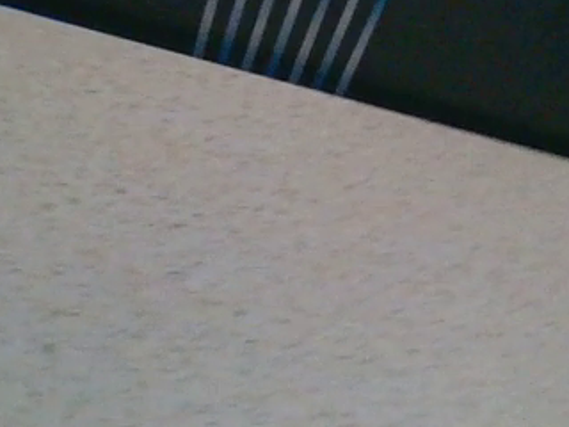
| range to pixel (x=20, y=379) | 29.7 cm. |
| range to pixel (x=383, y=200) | 45.0 cm. |
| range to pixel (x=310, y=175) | 44.3 cm. |
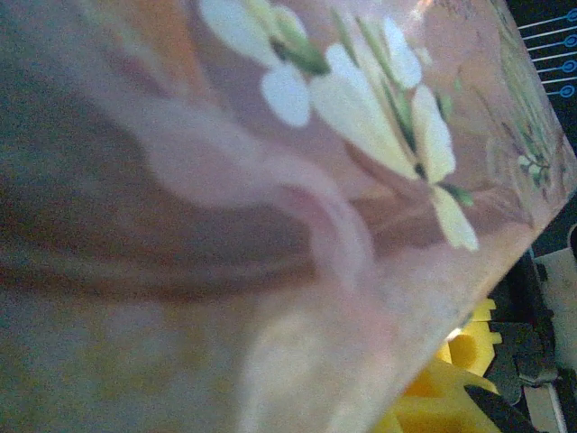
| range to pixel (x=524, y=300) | 12.7 cm. |
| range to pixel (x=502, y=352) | 11.7 cm. |
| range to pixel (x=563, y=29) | 53.0 cm. |
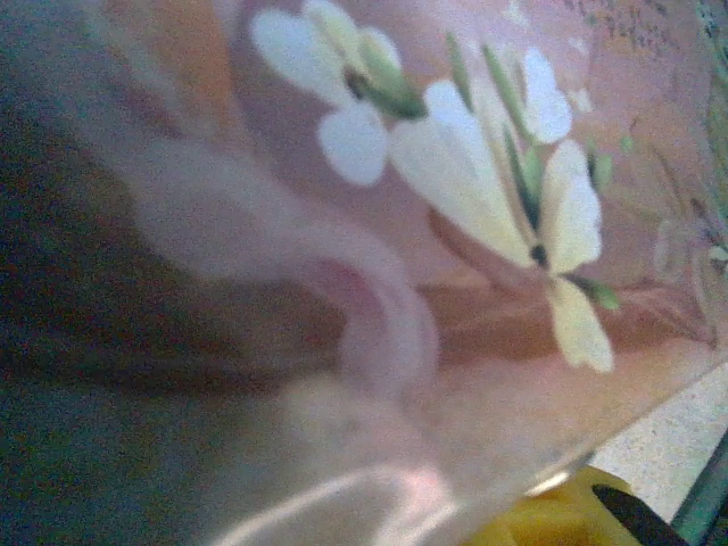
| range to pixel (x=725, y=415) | 36.7 cm. |
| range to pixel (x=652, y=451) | 27.8 cm. |
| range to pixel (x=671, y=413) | 30.2 cm. |
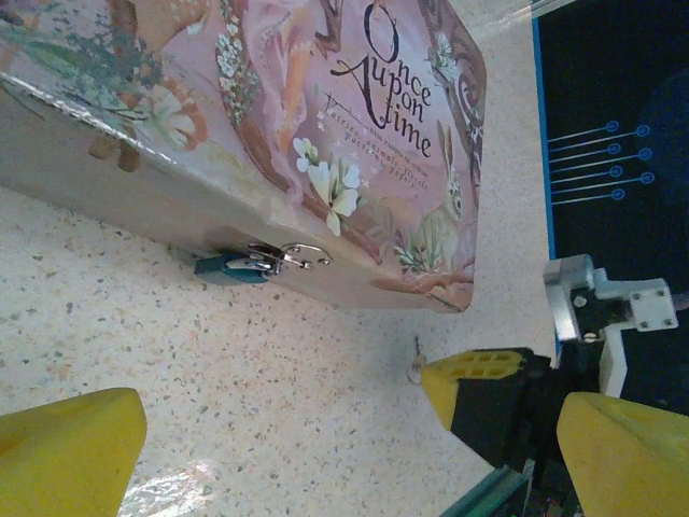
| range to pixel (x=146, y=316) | 18.5 cm. |
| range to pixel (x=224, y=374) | 21.2 cm. |
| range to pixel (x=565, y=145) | 70.4 cm. |
